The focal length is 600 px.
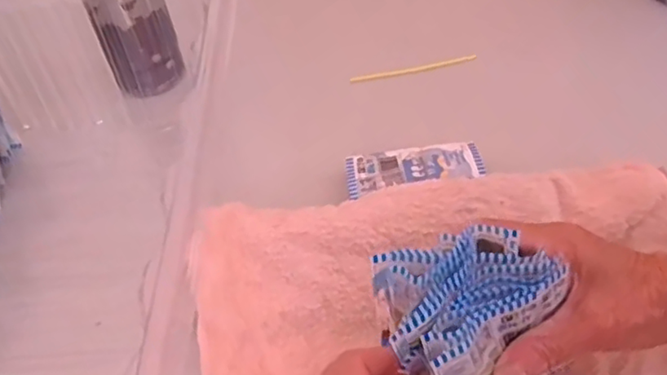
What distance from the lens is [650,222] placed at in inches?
15.37

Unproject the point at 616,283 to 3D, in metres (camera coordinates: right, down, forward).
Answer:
(0.143, 0.048, 0.302)

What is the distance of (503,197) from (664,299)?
0.433ft

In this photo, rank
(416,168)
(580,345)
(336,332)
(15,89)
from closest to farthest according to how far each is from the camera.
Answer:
(580,345) → (336,332) → (416,168) → (15,89)

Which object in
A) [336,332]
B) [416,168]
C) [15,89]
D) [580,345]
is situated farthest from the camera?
[15,89]

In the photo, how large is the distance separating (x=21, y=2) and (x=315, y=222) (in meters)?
0.36

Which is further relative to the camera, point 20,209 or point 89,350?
point 20,209

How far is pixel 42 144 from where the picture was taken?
21.31 inches

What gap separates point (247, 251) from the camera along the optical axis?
39.9cm

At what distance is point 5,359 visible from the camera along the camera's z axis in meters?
0.41

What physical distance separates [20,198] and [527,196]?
0.41 metres

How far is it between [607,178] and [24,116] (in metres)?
0.49

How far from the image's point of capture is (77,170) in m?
0.53

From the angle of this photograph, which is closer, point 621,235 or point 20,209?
point 621,235

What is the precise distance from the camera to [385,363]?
0.981 ft

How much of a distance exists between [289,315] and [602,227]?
8.39 inches

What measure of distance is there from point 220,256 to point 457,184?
169 millimetres

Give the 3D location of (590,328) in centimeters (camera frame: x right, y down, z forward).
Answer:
(12.8, 7.0, 29.7)

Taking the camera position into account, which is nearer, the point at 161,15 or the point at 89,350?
the point at 89,350

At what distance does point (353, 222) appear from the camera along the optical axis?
0.40 m

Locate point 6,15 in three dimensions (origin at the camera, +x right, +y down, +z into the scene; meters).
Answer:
(-0.296, -0.156, 0.544)

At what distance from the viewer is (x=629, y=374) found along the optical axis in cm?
36.4

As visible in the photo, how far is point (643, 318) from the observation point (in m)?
0.29
